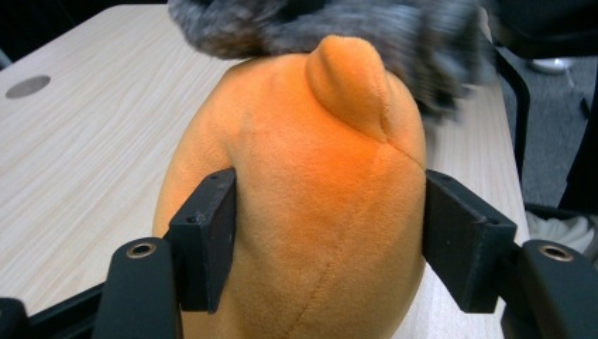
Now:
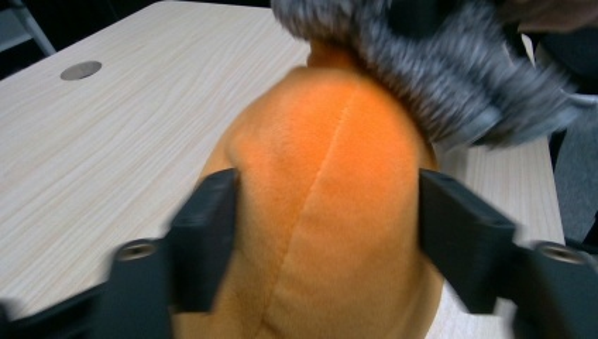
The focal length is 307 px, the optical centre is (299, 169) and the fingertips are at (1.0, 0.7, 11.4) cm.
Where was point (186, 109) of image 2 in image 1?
[140, 116]
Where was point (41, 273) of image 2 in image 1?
out of view
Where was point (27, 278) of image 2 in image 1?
out of view
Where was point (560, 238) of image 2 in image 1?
[520, 209]
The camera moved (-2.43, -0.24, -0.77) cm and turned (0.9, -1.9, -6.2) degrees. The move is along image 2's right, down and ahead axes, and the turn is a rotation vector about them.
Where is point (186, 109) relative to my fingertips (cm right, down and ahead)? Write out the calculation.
Same point in image 1: (140, 116)
Lens distortion: small
Corrected for the turn = (140, 116) rotated by (-0.9, 1.9, 6.2) degrees = (159, 106)
Parallax in x = 159 - 186 = -27 px
Pixels from centre = 159 - 299 = -140 px
Depth = (focal length * move right - pixels from centre * move ahead) / parallax = (307 * (-2.43) - (-140) * (-0.77)) / (-27) = (-746.01 - 107.8) / (-27) = -853.81 / (-27) = 31.6 cm
Right of the camera = (x - centre x) * depth / focal length = (186 - 299) * 31.6 / 307 = -11.6 cm
Down from the camera = (y - centre y) * depth / focal length = (109 - 169) * 31.6 / 307 = -6.2 cm
From the fingertips = (right, down, depth) - fingertips = (-11.6, -6.2, 31.6) - (1.0, 0.7, 11.4) = (-12.6, -6.9, 20.2) cm
Would the fingertips close on that exact spot? no
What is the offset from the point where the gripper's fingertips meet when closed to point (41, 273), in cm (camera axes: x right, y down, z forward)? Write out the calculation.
Same point in image 1: out of view, so can't triangulate
Depth: about 19.9 cm
Right of the camera: about -16.9 cm
Down from the camera: about 6.8 cm
From the fingertips = (right, down, depth) - fingertips = (-16.9, 6.8, 19.9) - (1.0, 0.7, 11.4) = (-17.9, 6.1, 8.5) cm
Would the fingertips close on that exact spot? no
